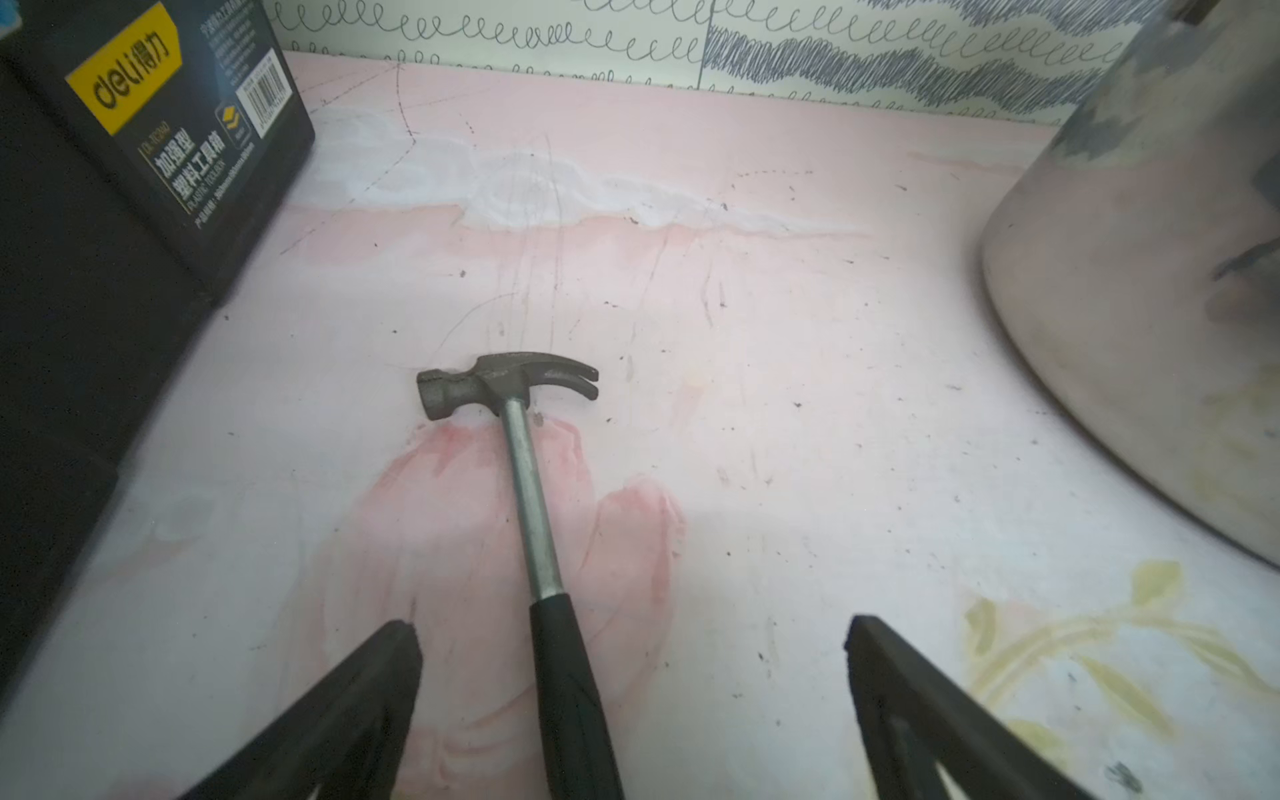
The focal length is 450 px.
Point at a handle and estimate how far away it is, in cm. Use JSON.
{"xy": [575, 743], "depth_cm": 11.2}
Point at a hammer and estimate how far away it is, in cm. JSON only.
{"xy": [495, 385], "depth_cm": 16.4}
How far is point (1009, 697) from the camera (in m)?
0.138
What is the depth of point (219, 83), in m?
0.181
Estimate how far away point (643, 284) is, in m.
0.222
